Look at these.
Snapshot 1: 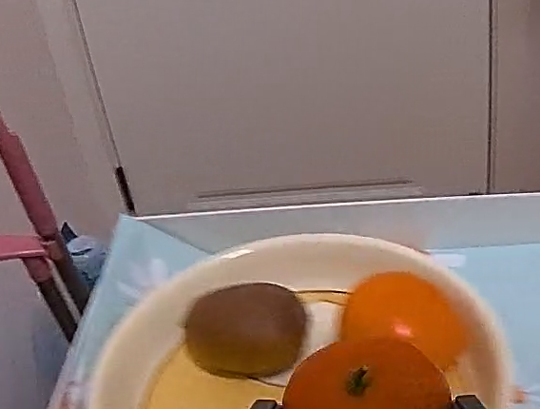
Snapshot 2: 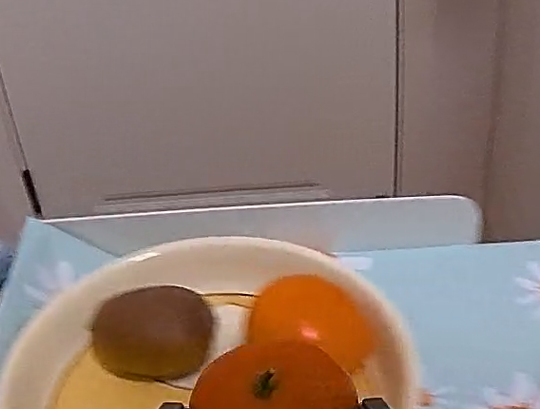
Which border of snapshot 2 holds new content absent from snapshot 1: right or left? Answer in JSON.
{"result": "right"}
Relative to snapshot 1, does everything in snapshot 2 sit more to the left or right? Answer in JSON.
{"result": "left"}
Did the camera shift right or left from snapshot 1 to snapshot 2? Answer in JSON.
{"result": "right"}
